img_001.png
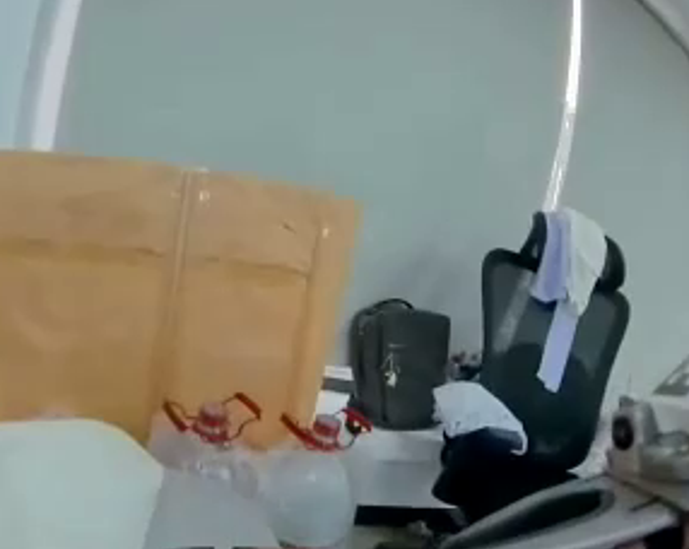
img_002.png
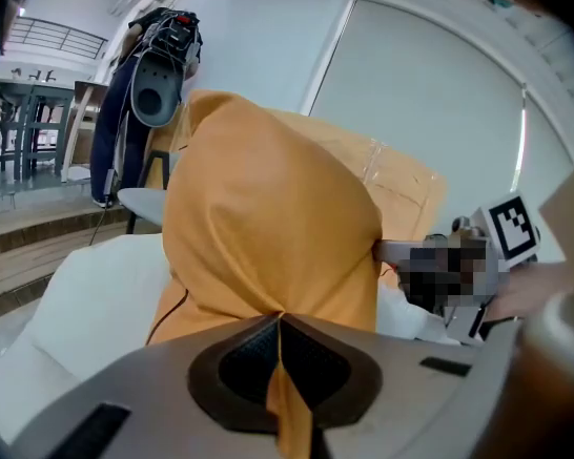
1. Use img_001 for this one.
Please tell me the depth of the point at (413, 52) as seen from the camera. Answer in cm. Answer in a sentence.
Measured from the camera, the point at (413, 52) is 120.7 cm away.
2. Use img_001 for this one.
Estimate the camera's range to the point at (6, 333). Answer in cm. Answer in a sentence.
The point at (6, 333) has a depth from the camera of 63.2 cm.
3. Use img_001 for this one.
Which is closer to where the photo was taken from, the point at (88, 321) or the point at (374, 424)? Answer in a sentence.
Comparing how far the point at (88, 321) and the point at (374, 424) are from the camera, the nearer is the point at (88, 321).
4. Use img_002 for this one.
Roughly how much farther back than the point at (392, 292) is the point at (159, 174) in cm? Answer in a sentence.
Behind the point at (392, 292), at a greater camera distance, sits the point at (159, 174), by 17.7 cm.
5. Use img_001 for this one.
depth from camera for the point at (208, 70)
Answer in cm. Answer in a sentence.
The camera sees the point at (208, 70) at a depth of 97.6 cm.
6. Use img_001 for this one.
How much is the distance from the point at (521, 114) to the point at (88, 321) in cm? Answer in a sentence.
Going straight from the point at (521, 114) to the point at (88, 321) covers 160.7 cm.
